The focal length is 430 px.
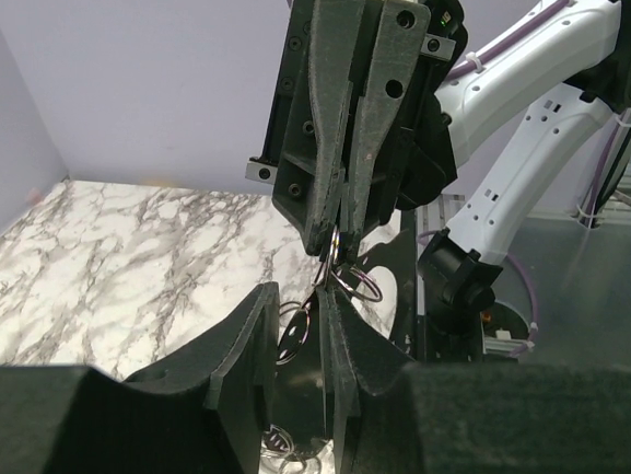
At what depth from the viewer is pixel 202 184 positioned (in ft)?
2.918

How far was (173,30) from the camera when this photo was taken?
70.0 cm

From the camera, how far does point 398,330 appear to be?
1.936 ft

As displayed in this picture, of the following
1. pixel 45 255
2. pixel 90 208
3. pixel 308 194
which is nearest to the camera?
pixel 308 194

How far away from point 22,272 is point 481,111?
2.379ft

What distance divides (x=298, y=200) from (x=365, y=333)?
4.48 inches

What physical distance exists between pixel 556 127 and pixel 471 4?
0.299 m

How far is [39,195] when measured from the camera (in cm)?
85.6

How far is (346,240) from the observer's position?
15.5 cm

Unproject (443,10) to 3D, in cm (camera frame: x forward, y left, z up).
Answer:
(25.8, -7.8, 13.7)

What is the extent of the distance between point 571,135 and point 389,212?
298mm

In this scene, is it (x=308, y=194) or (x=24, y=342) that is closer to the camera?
(x=308, y=194)

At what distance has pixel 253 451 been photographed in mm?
109

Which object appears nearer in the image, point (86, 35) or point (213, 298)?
point (213, 298)

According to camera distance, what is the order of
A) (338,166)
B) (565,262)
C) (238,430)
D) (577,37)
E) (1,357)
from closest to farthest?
(238,430), (338,166), (577,37), (1,357), (565,262)

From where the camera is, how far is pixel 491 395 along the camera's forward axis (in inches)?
1.26

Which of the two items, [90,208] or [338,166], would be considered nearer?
[338,166]

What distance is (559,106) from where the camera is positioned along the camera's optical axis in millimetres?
418

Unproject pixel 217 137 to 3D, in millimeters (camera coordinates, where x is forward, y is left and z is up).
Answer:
(815, 187, 189)

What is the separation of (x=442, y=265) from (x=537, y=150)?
0.516ft

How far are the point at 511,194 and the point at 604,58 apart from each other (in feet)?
0.470

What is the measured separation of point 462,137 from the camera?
1.094 ft

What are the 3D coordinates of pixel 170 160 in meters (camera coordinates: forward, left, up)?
(0.865, 0.293, 0.154)
